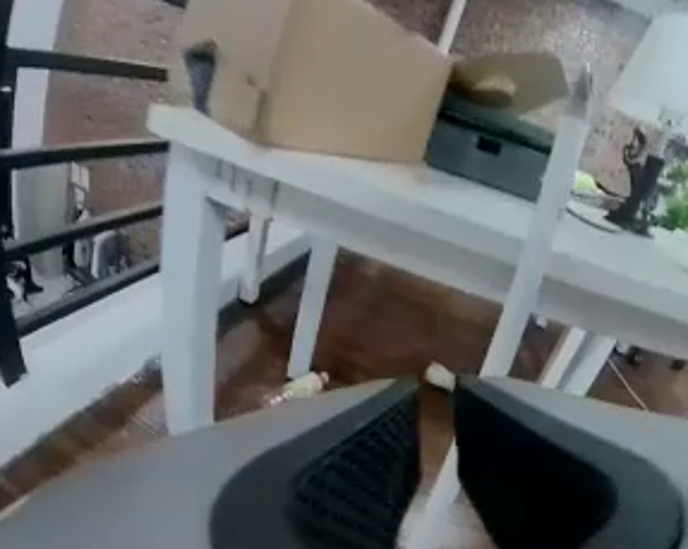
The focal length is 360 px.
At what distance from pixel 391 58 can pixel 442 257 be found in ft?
0.640

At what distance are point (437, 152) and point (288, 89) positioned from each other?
245 mm

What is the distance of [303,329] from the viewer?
1.042 metres

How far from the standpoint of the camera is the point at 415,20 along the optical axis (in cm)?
266.2

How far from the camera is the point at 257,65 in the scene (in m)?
0.255

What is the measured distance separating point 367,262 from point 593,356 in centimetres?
133.3

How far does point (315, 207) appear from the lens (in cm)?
32.4

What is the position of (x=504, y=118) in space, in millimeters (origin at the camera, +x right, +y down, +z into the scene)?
(208, -204, 413)

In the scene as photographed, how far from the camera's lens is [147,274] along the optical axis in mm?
1041

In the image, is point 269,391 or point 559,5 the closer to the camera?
point 269,391

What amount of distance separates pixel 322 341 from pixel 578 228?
1058 millimetres

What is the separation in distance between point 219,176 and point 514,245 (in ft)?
0.915

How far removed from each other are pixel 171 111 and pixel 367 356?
1.107 metres

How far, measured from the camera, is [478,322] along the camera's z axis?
166.9 cm

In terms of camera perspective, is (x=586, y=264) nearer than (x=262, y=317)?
Yes

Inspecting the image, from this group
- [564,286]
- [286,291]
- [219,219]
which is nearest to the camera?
[564,286]

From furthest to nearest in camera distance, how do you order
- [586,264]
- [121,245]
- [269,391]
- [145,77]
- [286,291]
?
[121,245] > [286,291] > [269,391] > [145,77] > [586,264]

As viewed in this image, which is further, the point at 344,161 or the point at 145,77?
the point at 145,77

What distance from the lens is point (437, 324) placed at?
1576 mm

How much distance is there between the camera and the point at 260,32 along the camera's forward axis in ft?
0.815

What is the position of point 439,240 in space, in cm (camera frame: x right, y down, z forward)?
(7.9, -2.7, 29.4)

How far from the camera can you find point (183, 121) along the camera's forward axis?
30.9 centimetres

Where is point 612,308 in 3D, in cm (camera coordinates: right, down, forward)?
(23.3, 3.9, 26.7)
